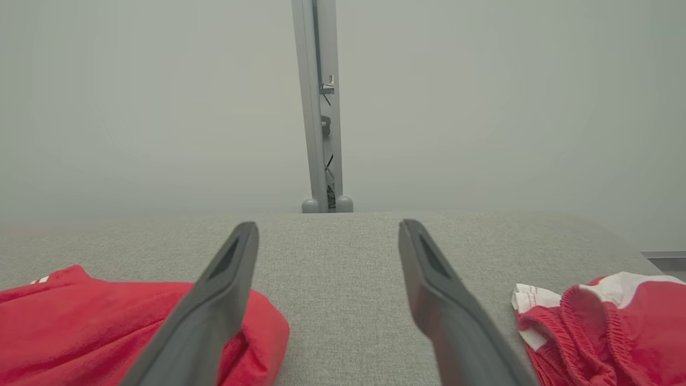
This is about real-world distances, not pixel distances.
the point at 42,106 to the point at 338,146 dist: 62 centimeters.
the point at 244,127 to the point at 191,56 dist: 16 centimeters.
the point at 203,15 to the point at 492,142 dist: 60 centimeters.
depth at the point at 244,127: 71 centimeters.
